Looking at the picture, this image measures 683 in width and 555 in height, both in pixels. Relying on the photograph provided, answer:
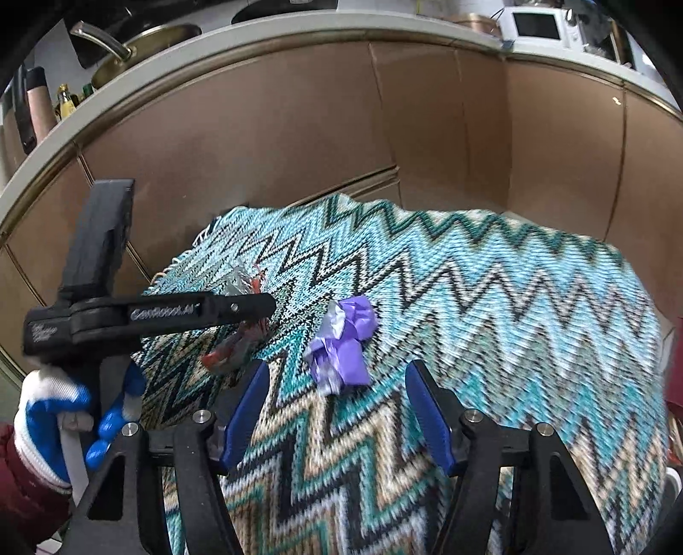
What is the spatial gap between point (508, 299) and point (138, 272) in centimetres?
54.3

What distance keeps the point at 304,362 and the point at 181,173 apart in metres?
0.380

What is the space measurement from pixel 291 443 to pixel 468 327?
0.452 feet

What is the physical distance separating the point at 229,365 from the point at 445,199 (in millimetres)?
724

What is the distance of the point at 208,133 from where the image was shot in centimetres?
32.8

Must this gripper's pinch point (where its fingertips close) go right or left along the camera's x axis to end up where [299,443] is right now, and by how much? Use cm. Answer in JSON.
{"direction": "left", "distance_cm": 2.4}

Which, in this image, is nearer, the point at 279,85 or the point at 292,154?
the point at 279,85

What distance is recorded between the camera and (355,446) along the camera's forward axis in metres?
0.130

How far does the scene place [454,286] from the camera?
0.631ft

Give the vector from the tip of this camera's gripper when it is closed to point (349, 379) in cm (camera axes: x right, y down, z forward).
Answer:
(0.5, 0.8, 0.7)

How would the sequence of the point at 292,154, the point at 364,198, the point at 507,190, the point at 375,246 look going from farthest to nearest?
the point at 507,190, the point at 364,198, the point at 292,154, the point at 375,246

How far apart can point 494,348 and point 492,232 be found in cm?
13.0

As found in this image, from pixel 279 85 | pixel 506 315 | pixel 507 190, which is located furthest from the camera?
pixel 507 190

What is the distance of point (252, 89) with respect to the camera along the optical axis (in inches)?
12.50

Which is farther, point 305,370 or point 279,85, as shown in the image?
point 279,85

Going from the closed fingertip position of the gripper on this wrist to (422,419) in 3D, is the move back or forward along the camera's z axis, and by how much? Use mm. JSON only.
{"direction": "back", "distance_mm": 38}

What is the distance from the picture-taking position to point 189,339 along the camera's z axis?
223 mm

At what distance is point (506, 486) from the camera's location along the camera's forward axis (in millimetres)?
88

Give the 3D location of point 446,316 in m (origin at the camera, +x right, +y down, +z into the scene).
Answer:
(0.077, 0.014, 0.176)

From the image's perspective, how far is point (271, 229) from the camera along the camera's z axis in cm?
32.8

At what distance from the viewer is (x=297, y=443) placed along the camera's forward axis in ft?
0.452

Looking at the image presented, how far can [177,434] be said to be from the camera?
6.2cm

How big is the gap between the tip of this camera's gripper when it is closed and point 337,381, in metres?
0.010

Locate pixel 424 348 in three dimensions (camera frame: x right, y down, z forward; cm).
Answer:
(5.7, 3.4, 16.3)

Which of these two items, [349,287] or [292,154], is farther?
[292,154]

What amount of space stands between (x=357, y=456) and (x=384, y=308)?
109mm

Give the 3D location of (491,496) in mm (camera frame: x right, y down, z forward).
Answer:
(38, 49, 42)
